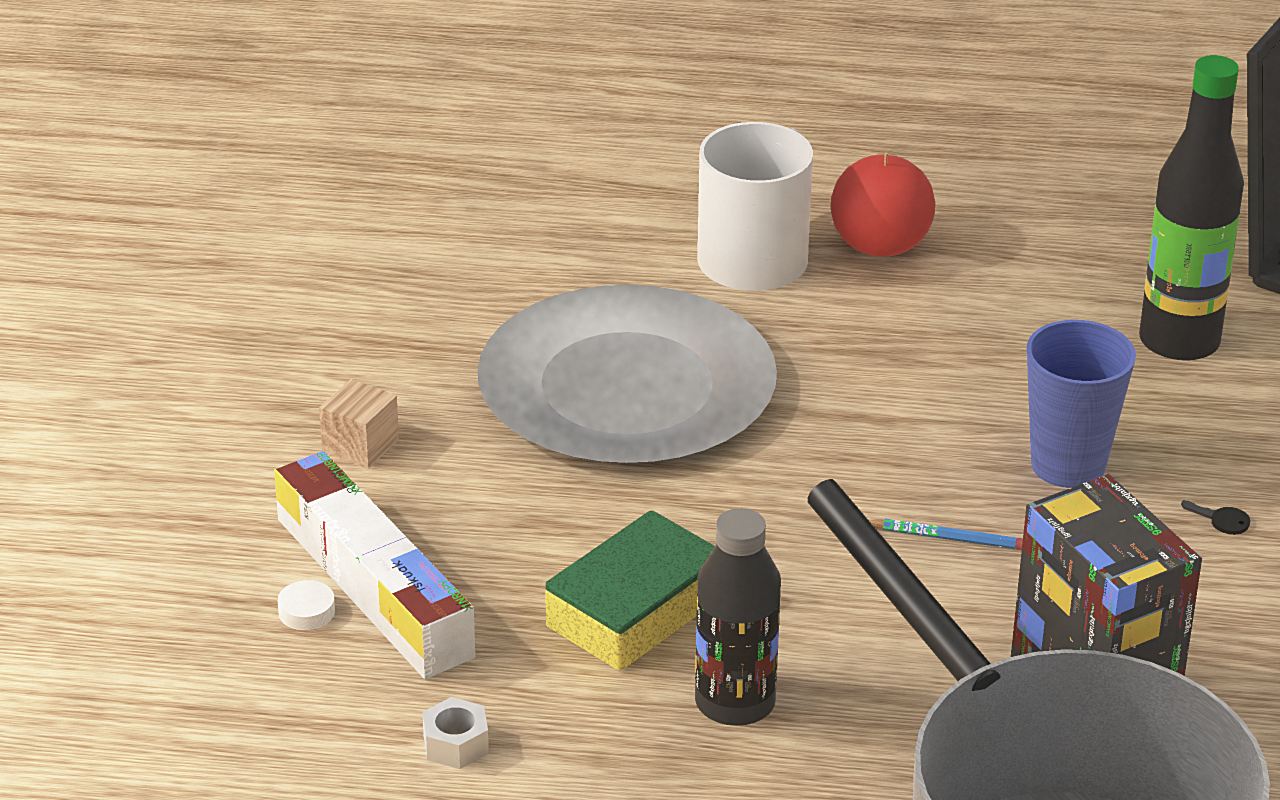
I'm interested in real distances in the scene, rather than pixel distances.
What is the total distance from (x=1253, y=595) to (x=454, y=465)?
55.3 cm

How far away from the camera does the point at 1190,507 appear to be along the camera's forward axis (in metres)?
2.122

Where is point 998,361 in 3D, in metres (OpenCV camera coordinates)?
(0.262, -0.028, 2.261)

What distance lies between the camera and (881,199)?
232.0 cm

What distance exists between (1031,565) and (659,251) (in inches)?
22.01

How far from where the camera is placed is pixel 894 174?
2329 millimetres

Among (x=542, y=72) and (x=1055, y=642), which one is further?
(x=542, y=72)

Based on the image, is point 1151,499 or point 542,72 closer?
point 1151,499

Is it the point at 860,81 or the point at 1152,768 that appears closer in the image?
the point at 1152,768

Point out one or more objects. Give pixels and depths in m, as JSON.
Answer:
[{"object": "pencil", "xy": [948, 533], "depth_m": 2.093}]

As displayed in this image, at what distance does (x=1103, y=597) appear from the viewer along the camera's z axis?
1.845 meters

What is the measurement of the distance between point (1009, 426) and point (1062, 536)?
0.338m

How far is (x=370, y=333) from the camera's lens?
2284mm

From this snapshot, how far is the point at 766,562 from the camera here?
189.4cm

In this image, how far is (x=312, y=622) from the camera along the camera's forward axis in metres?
2.016

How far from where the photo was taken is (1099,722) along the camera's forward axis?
1862mm

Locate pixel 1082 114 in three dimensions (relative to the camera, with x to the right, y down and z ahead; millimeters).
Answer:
(362, -234, 2535)

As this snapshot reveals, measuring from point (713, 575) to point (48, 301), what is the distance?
26.32 inches
